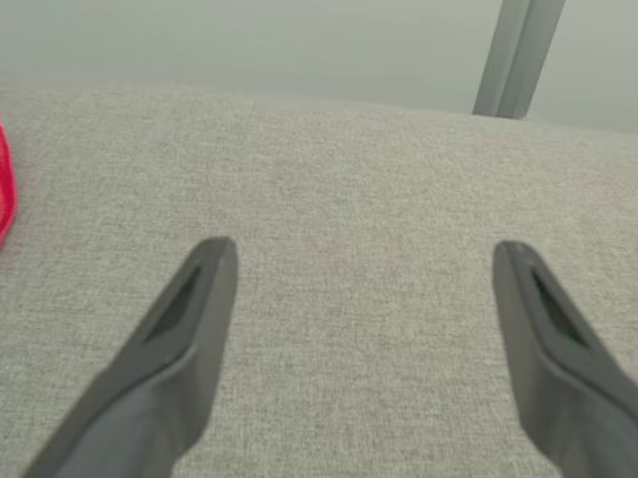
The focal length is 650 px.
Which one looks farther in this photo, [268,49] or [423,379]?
[268,49]

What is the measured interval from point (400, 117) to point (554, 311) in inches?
14.43

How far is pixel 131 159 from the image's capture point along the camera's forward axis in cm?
33.4

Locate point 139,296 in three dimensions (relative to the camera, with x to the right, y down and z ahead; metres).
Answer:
(-0.070, 0.023, 0.253)

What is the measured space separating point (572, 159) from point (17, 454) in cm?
35.2

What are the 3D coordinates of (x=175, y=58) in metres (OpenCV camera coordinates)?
(-0.162, -0.205, 0.731)

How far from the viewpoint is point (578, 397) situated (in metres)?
0.08

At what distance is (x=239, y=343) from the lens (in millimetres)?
240

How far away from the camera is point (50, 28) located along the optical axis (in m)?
0.71

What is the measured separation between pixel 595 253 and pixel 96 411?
29.1cm

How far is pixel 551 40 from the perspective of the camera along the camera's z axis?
0.74 metres

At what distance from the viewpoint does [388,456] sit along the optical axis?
21.1cm

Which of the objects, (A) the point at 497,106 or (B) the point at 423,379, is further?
(A) the point at 497,106

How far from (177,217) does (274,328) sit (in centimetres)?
8.1

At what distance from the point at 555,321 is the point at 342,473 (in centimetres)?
13.4

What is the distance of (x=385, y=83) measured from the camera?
75.7 centimetres

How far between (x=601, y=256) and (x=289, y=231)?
15.4 cm

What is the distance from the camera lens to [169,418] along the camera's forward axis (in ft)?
0.26

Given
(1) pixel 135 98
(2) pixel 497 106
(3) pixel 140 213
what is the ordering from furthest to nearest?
(2) pixel 497 106, (1) pixel 135 98, (3) pixel 140 213

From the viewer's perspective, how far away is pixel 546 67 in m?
0.76

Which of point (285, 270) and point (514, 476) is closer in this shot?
point (514, 476)

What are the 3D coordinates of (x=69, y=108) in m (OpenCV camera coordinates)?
(-0.147, -0.077, 0.381)

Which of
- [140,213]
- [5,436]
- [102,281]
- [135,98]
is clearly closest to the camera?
[5,436]
